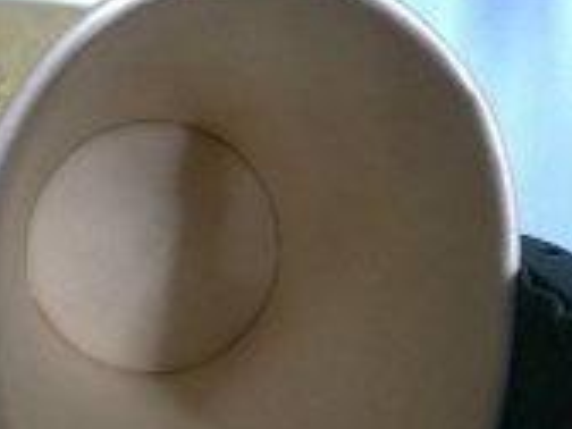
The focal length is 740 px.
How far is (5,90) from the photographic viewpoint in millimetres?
282

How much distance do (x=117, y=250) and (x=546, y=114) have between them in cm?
32.4

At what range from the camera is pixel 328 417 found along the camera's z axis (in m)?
0.105

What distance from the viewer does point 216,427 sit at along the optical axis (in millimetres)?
118

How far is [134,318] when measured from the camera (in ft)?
0.464

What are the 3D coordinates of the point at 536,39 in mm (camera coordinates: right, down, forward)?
(126, -89, 411)

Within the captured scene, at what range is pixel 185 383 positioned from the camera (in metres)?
0.138

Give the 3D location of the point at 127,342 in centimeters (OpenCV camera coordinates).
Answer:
(-3.1, 2.5, 14.2)

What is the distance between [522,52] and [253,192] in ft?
1.028

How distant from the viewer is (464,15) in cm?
40.4

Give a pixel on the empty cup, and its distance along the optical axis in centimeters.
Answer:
[240, 355], 14.0 centimeters

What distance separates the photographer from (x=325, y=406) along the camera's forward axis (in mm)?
106

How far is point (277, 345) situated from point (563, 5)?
1.127 ft

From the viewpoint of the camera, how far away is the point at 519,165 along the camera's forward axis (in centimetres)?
40.8

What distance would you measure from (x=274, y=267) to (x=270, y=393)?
28 mm
